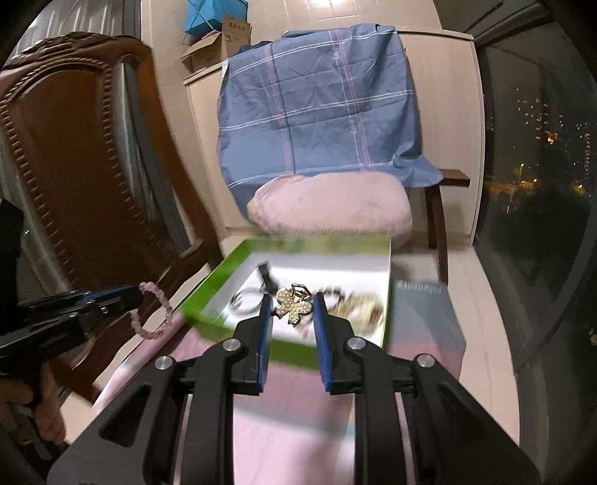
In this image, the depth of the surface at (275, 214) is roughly 50.8 cm.
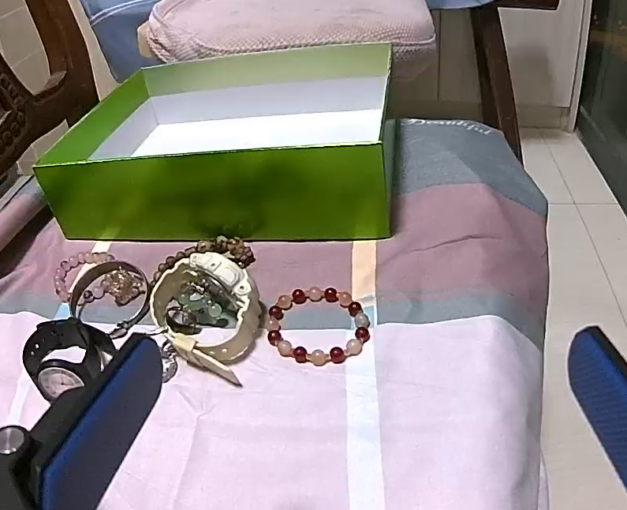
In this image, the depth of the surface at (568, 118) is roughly 120.9 cm.
